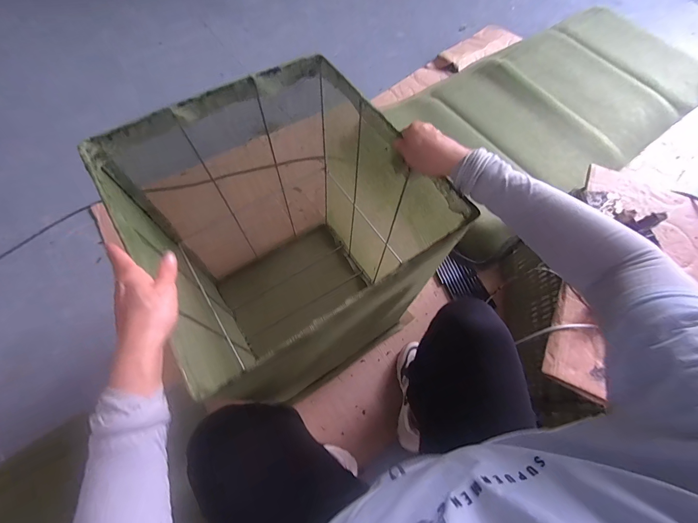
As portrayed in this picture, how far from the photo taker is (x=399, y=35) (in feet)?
5.01

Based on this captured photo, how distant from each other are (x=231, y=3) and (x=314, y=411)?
187.0 centimetres

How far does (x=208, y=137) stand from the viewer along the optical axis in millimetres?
1131

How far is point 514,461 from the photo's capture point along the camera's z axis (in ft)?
0.94

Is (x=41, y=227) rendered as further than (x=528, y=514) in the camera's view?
Yes

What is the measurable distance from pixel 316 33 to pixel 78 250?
1.38m

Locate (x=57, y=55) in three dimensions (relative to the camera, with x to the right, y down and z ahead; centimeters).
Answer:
(-127.7, -90.2, 135.1)

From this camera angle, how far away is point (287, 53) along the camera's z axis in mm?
1410

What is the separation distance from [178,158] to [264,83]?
0.20m

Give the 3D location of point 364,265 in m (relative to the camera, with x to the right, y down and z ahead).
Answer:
(0.048, 0.013, 0.941)

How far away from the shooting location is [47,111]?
115.6 centimetres

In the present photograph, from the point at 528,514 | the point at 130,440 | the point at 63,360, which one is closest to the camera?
the point at 528,514

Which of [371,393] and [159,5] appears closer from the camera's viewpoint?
[371,393]

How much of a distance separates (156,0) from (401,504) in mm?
2214

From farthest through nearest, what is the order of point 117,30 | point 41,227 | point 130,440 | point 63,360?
point 117,30, point 41,227, point 63,360, point 130,440

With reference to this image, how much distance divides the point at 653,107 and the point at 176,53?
2035 mm

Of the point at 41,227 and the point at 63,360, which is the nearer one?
the point at 63,360

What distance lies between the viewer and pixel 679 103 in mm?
1385

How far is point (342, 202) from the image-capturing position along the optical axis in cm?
81.2

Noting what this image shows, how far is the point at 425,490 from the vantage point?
0.30 metres

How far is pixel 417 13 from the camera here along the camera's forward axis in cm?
154.7

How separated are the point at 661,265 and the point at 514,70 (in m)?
1.32

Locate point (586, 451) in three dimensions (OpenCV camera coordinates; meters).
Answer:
(0.193, 0.155, 0.251)
